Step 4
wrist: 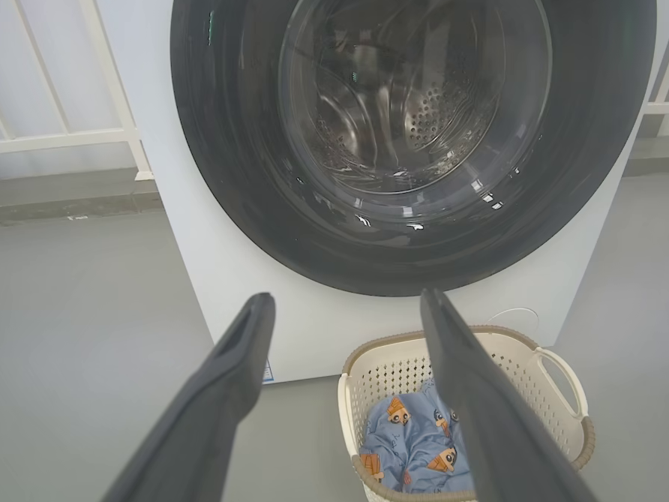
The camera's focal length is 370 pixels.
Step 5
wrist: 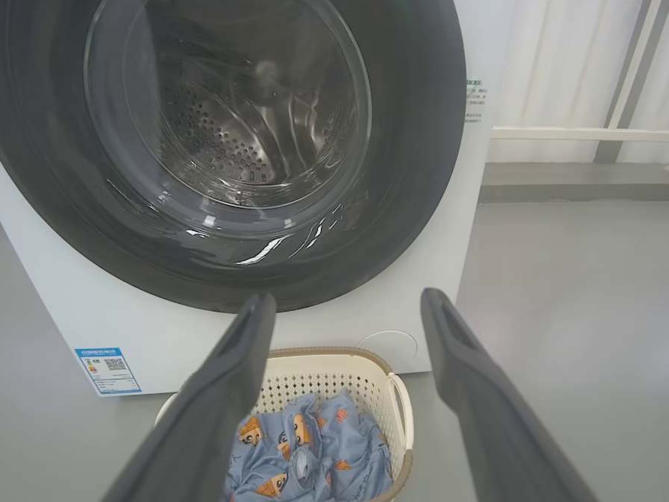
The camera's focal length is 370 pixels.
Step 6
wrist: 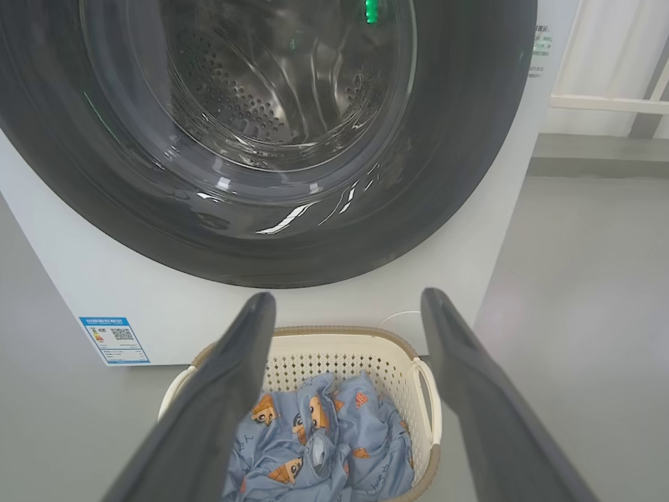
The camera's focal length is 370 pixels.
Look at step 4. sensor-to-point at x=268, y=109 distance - 0.38 m
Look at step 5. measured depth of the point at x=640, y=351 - 0.68 m
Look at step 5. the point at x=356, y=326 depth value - 0.57 m
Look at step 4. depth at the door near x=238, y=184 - 0.39 m
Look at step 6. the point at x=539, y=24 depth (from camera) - 0.31 m
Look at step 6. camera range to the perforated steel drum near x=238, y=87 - 0.40 m
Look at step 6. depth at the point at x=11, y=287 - 0.77 m
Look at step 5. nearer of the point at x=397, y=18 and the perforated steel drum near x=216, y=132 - The point at x=397, y=18
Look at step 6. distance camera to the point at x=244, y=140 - 0.43 m
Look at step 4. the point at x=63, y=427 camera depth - 0.62 m
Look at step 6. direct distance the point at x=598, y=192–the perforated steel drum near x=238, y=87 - 1.12 m
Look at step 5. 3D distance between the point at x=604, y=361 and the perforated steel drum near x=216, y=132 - 0.77 m
